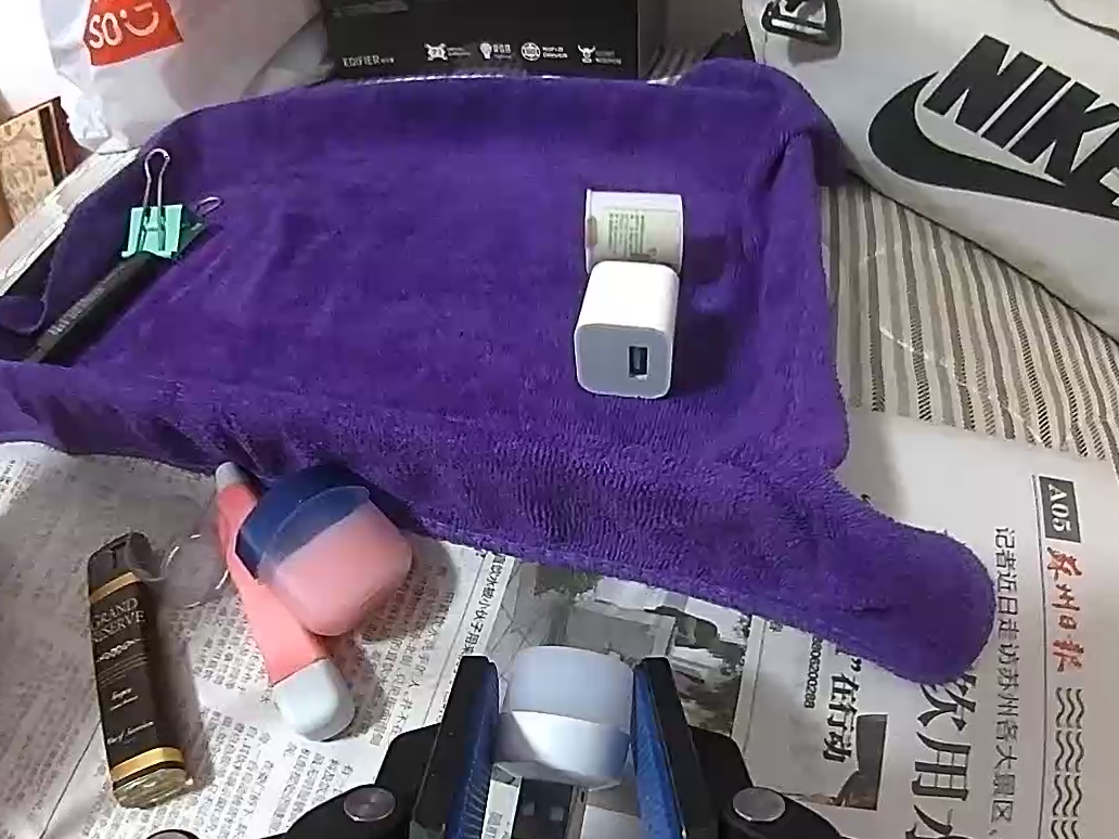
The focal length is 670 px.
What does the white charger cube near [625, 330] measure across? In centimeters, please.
The white charger cube near [625, 330] measures 2.5cm across.

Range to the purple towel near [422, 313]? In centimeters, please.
Seen from the camera, the purple towel near [422, 313] lies at a depth of 21.4cm.

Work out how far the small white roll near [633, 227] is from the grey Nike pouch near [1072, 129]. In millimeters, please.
The real-world distance between the small white roll near [633, 227] and the grey Nike pouch near [1072, 129] is approximately 173mm.

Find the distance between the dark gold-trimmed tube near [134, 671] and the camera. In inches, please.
Seen from the camera, the dark gold-trimmed tube near [134, 671] lies at a depth of 5.6in.

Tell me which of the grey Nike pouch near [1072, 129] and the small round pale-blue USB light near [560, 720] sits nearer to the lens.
Between the grey Nike pouch near [1072, 129] and the small round pale-blue USB light near [560, 720], the one more in the foreground is the small round pale-blue USB light.

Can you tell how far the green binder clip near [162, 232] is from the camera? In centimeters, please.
The green binder clip near [162, 232] appears at a camera distance of 25.1cm.

